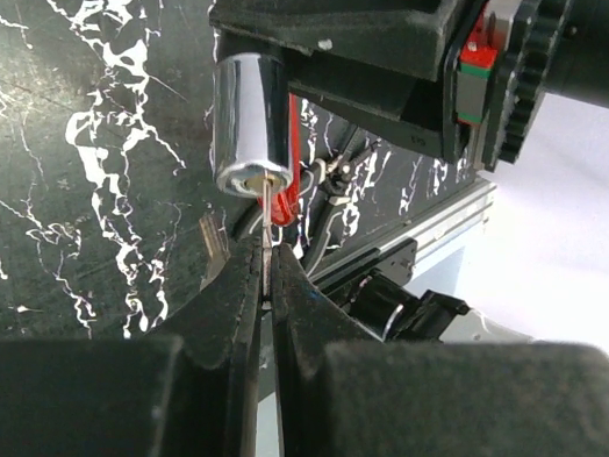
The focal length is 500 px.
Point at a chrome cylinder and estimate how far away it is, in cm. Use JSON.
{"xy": [252, 157], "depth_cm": 14.7}
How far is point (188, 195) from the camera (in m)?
0.375
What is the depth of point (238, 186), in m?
0.154
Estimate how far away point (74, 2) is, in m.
0.270
